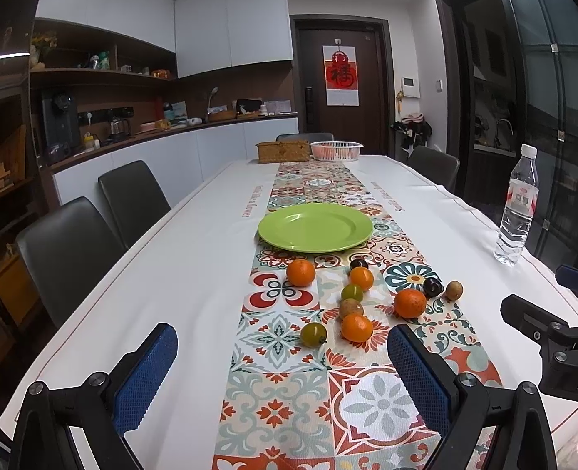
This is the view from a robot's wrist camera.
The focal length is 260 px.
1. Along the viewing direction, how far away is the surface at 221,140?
about 203.2 cm
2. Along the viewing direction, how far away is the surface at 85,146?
about 108.0 cm
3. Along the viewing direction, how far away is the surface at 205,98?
about 209.4 cm
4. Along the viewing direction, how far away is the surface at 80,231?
about 64.4 cm
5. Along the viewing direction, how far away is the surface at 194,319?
about 29.4 cm
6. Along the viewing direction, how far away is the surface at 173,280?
about 37.4 cm
